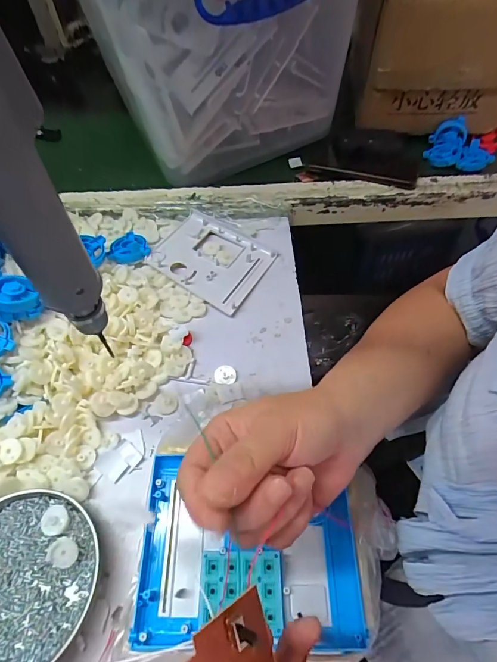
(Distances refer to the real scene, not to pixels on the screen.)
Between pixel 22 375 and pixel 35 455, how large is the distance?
7.9 centimetres

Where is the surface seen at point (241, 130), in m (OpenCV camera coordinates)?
(-0.010, -0.303, 0.565)

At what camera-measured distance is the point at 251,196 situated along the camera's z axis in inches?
21.68

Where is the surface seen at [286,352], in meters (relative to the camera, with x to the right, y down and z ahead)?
(0.044, 0.024, 0.433)

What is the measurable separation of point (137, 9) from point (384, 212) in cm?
40.1

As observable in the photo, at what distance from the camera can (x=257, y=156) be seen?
2.000ft

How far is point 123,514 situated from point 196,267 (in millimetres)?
293

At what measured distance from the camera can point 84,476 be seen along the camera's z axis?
13.91 inches

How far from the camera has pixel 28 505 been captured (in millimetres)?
330

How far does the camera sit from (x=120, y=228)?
0.534m

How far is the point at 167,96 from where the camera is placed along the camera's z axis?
48.0 centimetres

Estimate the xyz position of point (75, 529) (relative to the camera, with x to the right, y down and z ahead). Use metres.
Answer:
(-0.147, 0.169, 0.320)

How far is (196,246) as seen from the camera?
509mm

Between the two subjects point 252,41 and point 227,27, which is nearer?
point 227,27

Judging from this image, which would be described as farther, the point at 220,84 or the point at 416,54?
the point at 416,54

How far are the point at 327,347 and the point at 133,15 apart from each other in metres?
0.646

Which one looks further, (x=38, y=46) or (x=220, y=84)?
(x=38, y=46)

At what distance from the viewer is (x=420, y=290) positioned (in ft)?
1.225

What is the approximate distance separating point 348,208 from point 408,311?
27.0 cm

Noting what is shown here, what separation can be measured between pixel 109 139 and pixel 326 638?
2.905ft

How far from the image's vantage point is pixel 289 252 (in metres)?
0.508

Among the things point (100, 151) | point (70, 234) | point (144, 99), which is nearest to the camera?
point (70, 234)

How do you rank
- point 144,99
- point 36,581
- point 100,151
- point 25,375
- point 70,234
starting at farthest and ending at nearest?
1. point 100,151
2. point 144,99
3. point 25,375
4. point 36,581
5. point 70,234
